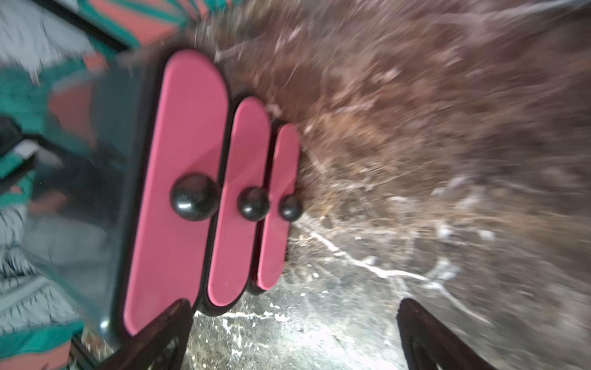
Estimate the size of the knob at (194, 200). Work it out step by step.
True span ~ 2.9 cm
Edges: (194, 173), (194, 220)
Span in the image = 220 - 173 = 47 px
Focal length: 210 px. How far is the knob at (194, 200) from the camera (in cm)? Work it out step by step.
Distance = focal length * true span / span in the image = 210 * 2.9 / 47 = 13.0 cm
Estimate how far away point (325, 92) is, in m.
0.270
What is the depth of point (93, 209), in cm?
13.9
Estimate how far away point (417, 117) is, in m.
0.217
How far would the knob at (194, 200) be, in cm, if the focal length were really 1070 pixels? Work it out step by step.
Distance = focal length * true span / span in the image = 1070 * 2.9 / 47 = 66.0 cm
